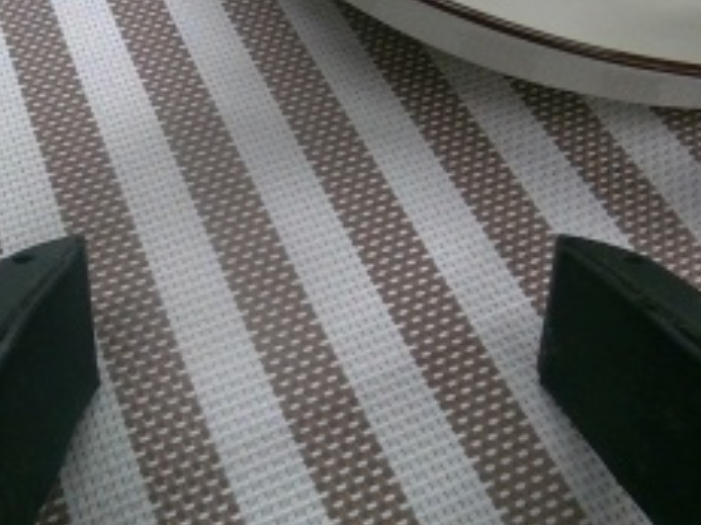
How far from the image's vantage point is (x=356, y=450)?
100 mm

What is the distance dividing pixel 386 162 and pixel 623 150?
0.046 meters

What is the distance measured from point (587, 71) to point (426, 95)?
0.037 meters

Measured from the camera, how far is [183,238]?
4.39 inches

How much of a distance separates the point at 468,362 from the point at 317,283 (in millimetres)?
27

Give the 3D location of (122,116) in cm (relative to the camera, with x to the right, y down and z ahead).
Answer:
(-4.4, -2.8, 12.1)

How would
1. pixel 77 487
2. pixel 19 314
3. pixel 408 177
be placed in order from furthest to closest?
1. pixel 408 177
2. pixel 77 487
3. pixel 19 314

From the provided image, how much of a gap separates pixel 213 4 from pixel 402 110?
0.156 feet

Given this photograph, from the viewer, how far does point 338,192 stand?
4.73 inches

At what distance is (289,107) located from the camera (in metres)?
0.127

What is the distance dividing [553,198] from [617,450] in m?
0.055

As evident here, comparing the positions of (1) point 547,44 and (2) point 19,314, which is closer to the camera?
(2) point 19,314

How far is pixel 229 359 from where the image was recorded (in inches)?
4.06

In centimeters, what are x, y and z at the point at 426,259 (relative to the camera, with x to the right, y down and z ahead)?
(1.3, -0.1, 11.6)

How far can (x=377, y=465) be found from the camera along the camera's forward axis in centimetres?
10.0

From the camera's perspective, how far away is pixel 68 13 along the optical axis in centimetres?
13.1

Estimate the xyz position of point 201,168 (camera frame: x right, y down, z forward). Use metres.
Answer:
(-0.028, -0.017, 0.118)

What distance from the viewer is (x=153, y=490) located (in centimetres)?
9.3

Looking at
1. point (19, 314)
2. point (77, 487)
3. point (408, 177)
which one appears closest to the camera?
point (19, 314)

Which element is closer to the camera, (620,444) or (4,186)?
(620,444)

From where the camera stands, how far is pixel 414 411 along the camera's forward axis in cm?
10.4

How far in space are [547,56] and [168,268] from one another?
0.068m
